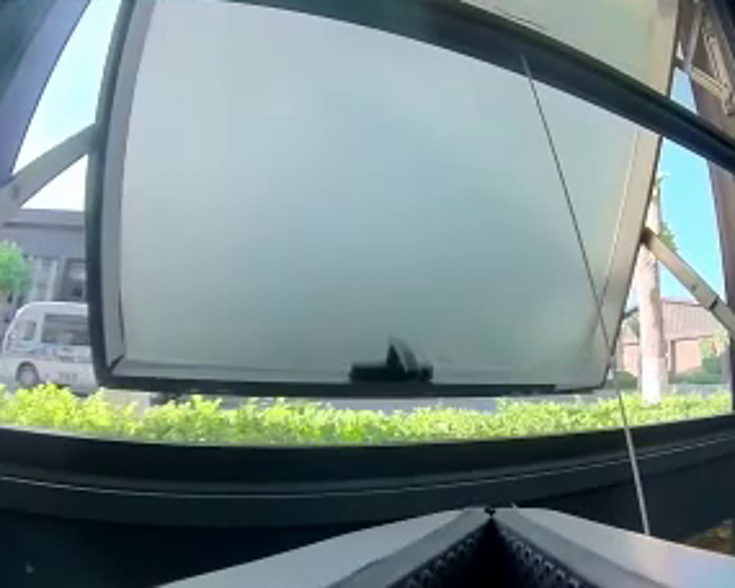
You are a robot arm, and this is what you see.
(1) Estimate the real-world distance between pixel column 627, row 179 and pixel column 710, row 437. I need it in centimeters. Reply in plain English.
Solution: About 50.7 centimeters apart.
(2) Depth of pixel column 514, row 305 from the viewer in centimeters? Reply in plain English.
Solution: Approximately 58.7 centimeters.
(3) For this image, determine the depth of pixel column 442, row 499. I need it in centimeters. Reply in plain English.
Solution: Its depth is about 17.6 centimeters.
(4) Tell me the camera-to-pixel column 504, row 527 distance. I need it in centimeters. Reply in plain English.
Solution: Its depth is about 8.7 centimeters.
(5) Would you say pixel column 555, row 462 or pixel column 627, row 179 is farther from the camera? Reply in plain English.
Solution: That would be pixel column 627, row 179.
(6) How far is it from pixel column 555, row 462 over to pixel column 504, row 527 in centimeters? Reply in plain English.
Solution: Somewhere around 14.3 centimeters.
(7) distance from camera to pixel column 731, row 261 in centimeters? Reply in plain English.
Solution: Depth: 39.5 centimeters.
